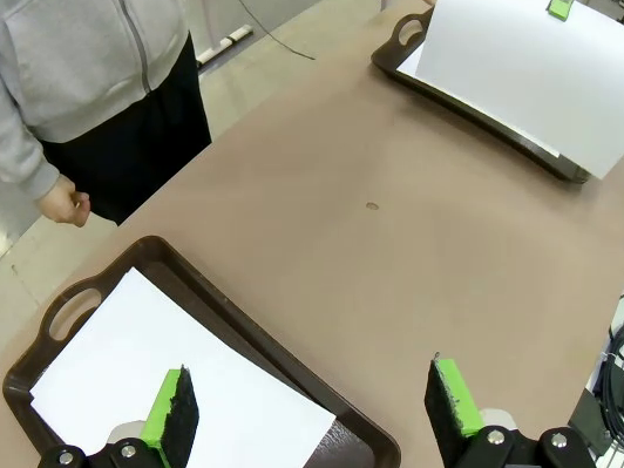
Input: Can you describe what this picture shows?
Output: Black and green gripper fingers are over a brown-covered table with white paper on two dark brown trays, while a person in a grey zip-up top stands beside it.
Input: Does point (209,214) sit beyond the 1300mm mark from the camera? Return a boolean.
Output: False
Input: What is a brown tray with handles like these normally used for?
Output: It is normally used for carrying food, drinks or other small items.
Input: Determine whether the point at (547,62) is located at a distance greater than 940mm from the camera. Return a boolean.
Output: False
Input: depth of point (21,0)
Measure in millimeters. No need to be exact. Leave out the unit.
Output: 371
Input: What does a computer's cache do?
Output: It keeps recently or often used data close at hand so that it can be reached faster.
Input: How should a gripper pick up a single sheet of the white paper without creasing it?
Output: Pinch one edge gently
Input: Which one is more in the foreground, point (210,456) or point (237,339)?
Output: point (210,456)
